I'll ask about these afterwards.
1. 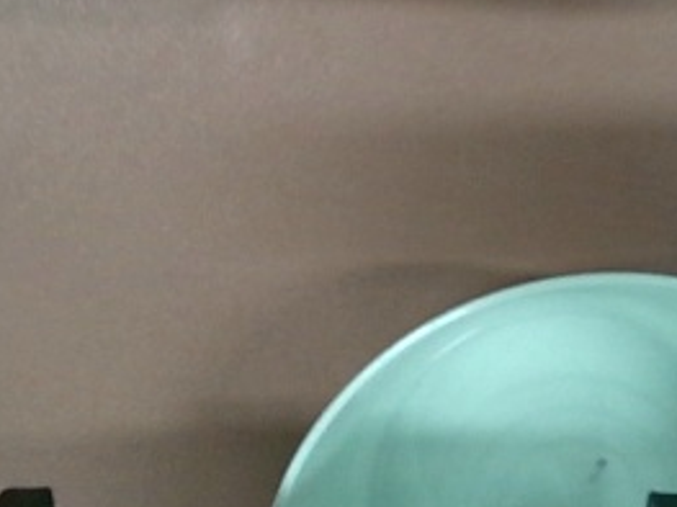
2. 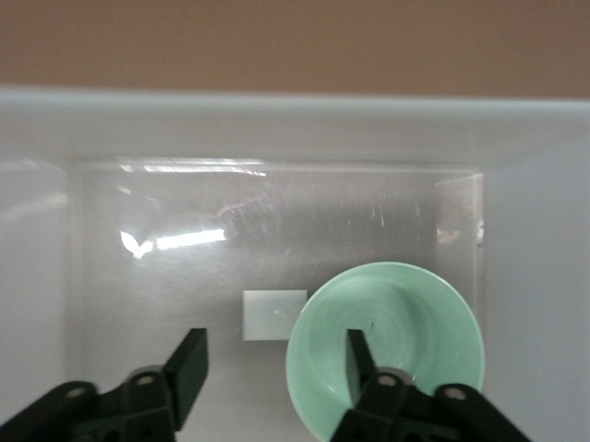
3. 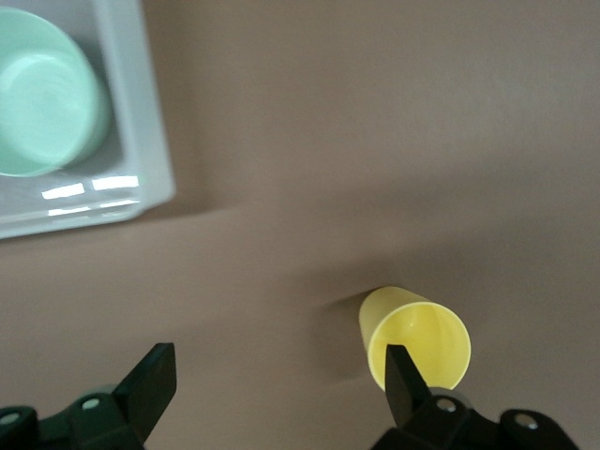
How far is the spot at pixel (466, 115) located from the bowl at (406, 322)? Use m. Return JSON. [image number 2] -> {"result_m": 0.151}
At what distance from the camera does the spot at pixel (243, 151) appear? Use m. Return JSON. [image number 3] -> {"result_m": 0.320}
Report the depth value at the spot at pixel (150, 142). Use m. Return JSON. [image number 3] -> {"result_m": 0.315}
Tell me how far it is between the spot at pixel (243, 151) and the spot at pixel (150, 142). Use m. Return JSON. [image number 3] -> {"result_m": 0.081}
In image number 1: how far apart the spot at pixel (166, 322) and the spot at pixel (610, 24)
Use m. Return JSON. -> {"result_m": 0.110}
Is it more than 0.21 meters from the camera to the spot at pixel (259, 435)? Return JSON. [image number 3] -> {"result": true}
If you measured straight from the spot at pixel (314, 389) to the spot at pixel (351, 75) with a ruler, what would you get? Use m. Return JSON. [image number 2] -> {"result_m": 0.228}
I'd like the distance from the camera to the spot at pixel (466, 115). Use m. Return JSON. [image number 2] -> {"result_m": 0.178}
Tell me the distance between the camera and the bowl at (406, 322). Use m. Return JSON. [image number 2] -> {"result_m": 0.260}
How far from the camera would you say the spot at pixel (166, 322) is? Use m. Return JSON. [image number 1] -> {"result_m": 0.212}
